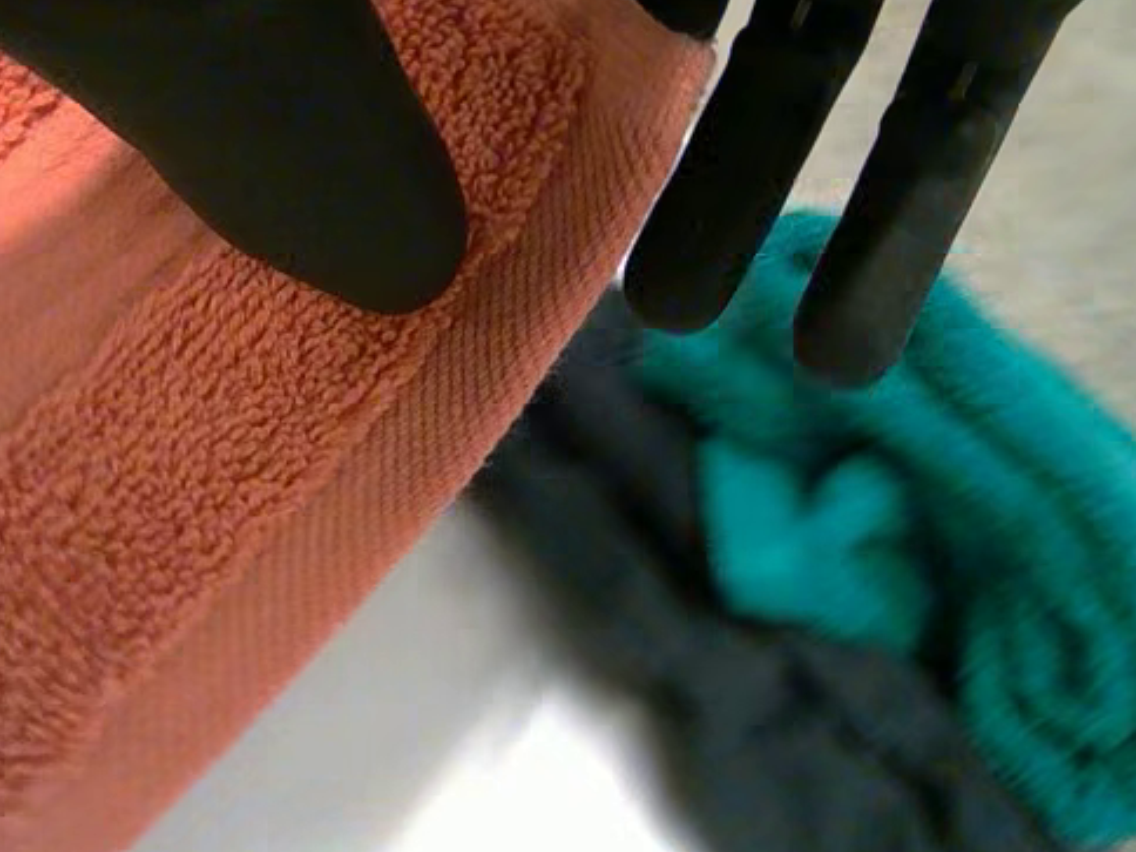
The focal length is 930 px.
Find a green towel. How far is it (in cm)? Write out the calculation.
Position in the image: (968, 505)
Endpoints: (860, 639), (1068, 381)
Span in pixels = √((1068 − 860)² + (639 − 381)²) = 331 px
Actual span ≈ 7.5 cm
Distance = focal length × actual span / span in pixels = 930 × 7.5 / 331 = 21.1 cm
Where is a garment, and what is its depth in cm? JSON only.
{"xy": [832, 778], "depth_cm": 21.0}
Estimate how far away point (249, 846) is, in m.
0.169
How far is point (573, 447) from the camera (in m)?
0.248
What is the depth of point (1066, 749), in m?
0.200
